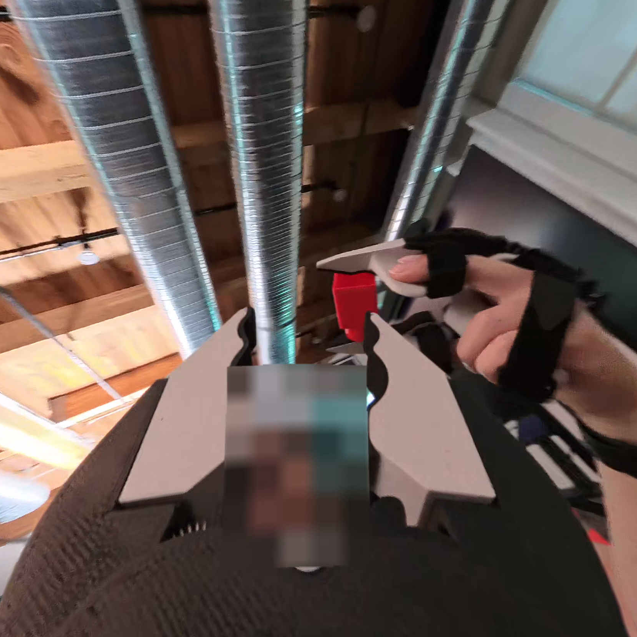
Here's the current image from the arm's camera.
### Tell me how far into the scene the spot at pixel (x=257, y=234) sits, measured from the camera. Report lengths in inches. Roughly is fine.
90 inches

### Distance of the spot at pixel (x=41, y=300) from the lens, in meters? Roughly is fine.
2.56 meters

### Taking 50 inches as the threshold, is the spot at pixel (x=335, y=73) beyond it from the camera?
yes

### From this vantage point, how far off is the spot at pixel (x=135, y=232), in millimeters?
1920 millimeters

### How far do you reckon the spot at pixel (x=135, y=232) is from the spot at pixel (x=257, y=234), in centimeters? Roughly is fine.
78 centimeters

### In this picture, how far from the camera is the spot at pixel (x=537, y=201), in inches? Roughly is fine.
48 inches

